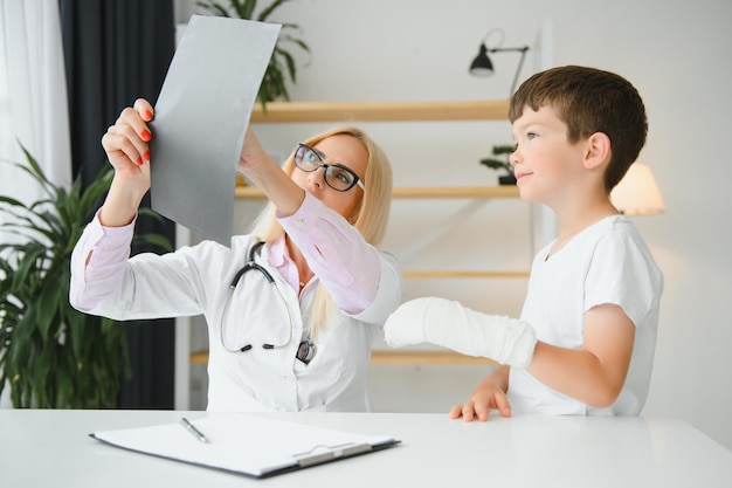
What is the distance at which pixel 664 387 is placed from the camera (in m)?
3.71

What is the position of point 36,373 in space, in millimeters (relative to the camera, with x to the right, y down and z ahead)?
(-988, 390, 2352)

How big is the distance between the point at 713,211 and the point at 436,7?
65.0 inches

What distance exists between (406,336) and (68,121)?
93.2 inches

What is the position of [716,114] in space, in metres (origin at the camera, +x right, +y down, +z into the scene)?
(1.68, -0.62, 3.77)

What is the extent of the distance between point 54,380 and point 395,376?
1.74 meters

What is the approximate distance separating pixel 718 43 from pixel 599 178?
2.96 m

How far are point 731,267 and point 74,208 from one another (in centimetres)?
293

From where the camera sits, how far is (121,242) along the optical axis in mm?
1366

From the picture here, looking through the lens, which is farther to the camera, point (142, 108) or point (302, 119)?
point (302, 119)

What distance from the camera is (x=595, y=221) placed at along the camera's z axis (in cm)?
127

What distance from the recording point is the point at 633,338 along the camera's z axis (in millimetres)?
1122

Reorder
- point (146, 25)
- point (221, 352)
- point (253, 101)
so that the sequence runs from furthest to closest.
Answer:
point (146, 25) → point (221, 352) → point (253, 101)

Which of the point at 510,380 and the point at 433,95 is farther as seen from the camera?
the point at 433,95

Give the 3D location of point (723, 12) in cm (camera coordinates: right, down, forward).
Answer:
(173, -112, 380)

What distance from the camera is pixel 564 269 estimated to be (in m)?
1.25

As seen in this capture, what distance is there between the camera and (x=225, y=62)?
107 centimetres

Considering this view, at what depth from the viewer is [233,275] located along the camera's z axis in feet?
5.28

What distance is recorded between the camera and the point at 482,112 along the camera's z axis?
3.38m

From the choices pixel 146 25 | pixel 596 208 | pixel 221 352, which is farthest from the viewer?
pixel 146 25

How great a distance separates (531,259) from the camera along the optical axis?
3697 millimetres

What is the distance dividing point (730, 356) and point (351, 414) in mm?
3115

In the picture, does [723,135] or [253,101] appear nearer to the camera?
[253,101]
